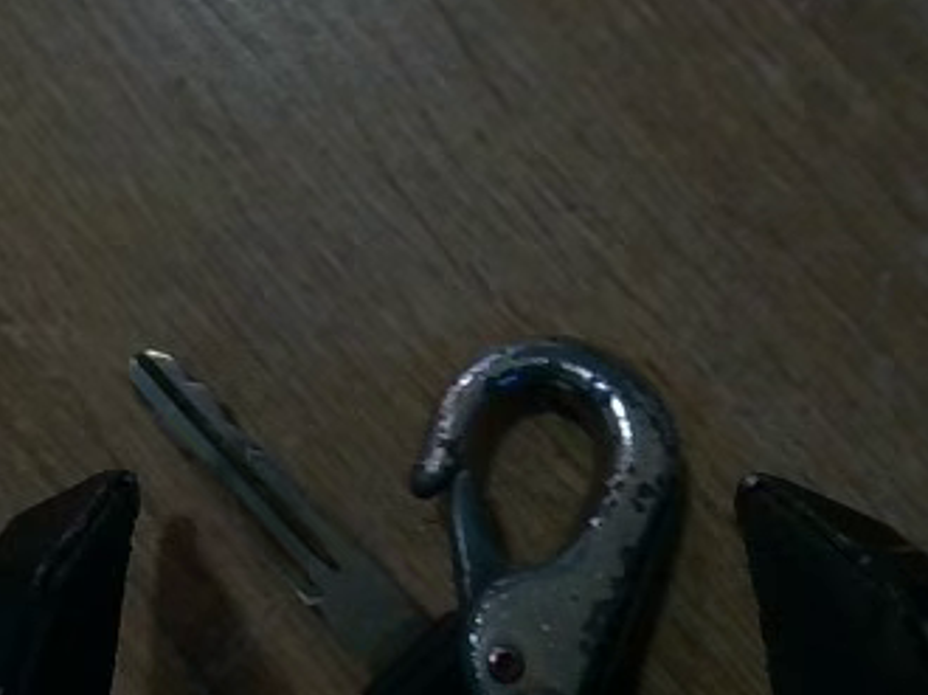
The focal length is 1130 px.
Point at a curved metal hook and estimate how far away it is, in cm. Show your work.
Pixel: (552, 626)
Edges: (472, 691), (596, 353)
Span in pixels = √((596 - 472)² + (691 - 353)²) = 360 px
Actual span ≈ 3.7 cm
Distance from the camera = focal length · actual span / span in pixels = 1130 · 3.7 / 360 = 11.6 cm
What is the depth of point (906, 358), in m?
0.12
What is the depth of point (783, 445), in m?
0.12
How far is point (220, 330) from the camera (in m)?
0.13
